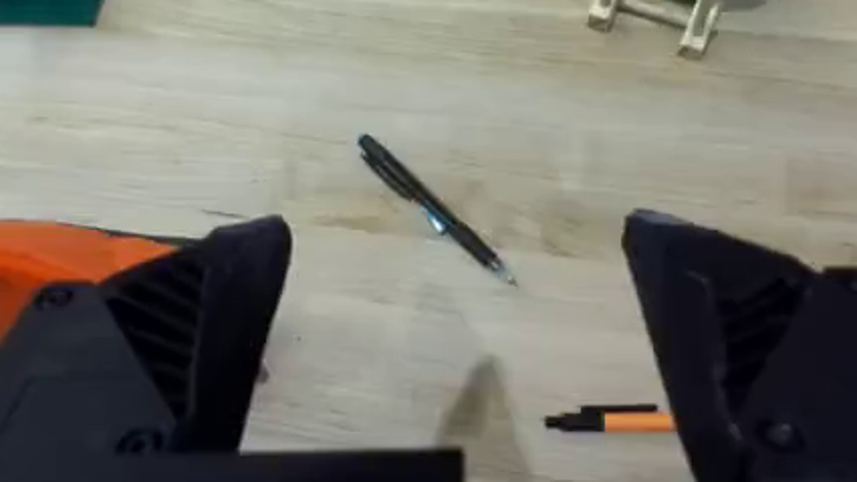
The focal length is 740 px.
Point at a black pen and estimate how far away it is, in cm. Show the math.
Location: (388, 168)
Edges: (358, 139), (510, 284)
Apparent size = sqrt((510 - 358)^2 + (284 - 139)^2) = 210 px
True size ≈ 14.3 cm
Depth = focal length * true size / apparent size = 740 * 14.3 / 210 = 50.4 cm
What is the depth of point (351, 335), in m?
0.461
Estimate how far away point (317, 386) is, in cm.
45.1
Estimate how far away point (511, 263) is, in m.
0.470
